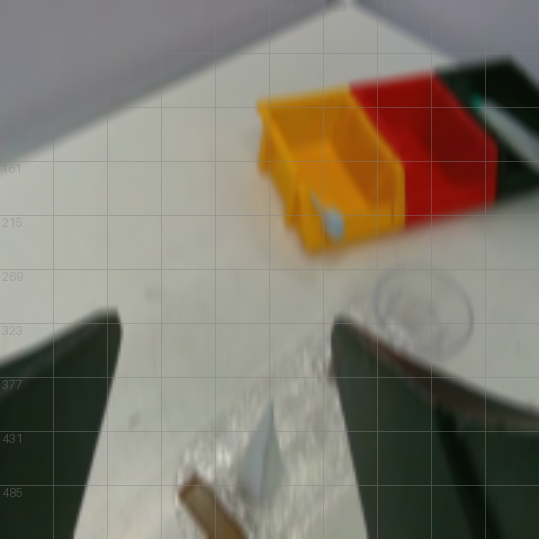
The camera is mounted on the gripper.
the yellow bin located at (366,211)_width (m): 0.14
